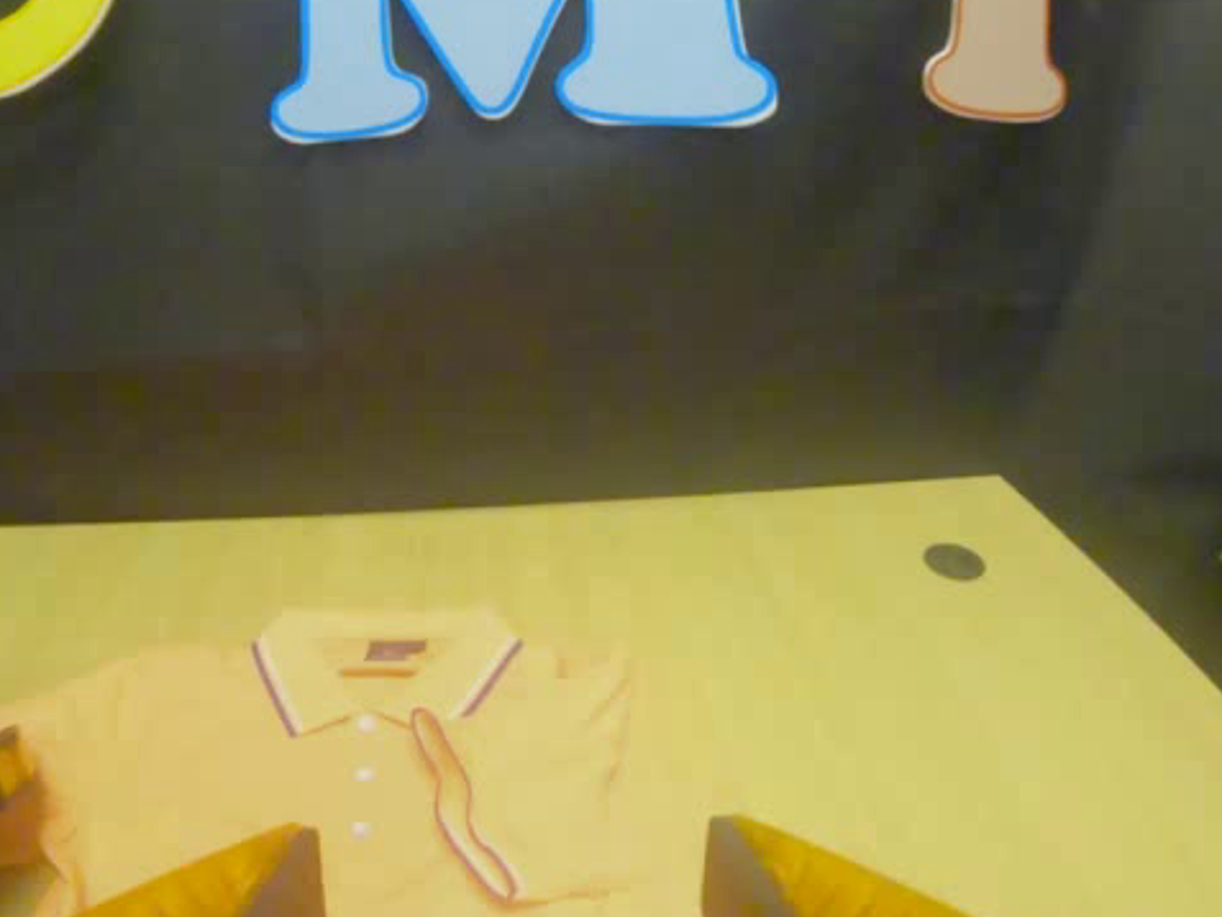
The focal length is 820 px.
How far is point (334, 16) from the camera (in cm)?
46.7
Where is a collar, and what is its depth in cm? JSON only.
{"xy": [444, 644], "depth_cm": 54.2}
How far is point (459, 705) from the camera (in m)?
0.486
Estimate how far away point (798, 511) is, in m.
0.694
